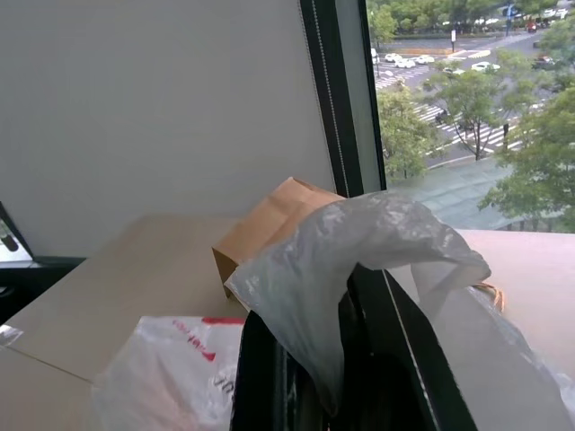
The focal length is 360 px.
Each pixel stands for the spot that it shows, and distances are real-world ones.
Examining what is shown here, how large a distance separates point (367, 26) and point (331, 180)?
12.01 inches

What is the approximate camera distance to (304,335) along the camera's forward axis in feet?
0.20

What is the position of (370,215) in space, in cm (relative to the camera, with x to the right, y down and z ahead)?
(1.9, 0.0, 7.7)

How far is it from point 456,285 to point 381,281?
0.04 m

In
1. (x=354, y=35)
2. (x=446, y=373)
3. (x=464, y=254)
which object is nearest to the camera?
(x=446, y=373)

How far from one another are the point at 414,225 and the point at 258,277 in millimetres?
37

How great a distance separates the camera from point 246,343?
0.197 feet

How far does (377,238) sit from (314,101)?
0.68 metres

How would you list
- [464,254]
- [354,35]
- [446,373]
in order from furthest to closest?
[354,35], [464,254], [446,373]

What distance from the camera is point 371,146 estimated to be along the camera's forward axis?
0.80 m

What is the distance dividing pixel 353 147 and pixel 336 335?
696 millimetres

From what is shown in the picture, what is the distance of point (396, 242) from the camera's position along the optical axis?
0.07 metres

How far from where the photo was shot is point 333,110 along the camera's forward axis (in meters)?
0.69

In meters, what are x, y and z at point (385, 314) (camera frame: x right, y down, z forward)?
(0.018, 0.018, 0.063)

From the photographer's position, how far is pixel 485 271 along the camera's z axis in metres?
0.09

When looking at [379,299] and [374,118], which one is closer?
[379,299]

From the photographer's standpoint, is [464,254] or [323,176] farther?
[323,176]

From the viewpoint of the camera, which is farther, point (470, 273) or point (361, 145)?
point (361, 145)

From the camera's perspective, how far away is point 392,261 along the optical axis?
75 millimetres

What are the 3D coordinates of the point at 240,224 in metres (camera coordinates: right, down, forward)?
(-0.056, 0.012, 0.469)

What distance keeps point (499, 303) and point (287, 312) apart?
39.3cm

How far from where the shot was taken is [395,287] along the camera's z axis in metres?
0.07

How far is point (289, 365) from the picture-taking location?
58 mm
